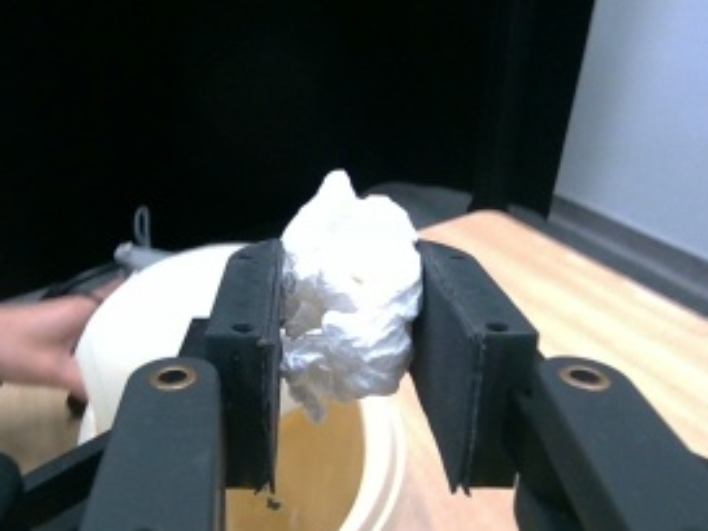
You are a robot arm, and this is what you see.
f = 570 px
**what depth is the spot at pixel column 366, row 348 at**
0.09 metres

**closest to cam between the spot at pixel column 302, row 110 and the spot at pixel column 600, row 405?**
the spot at pixel column 600, row 405

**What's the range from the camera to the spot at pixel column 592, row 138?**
1.68 metres

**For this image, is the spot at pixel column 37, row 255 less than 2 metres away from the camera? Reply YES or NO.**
YES

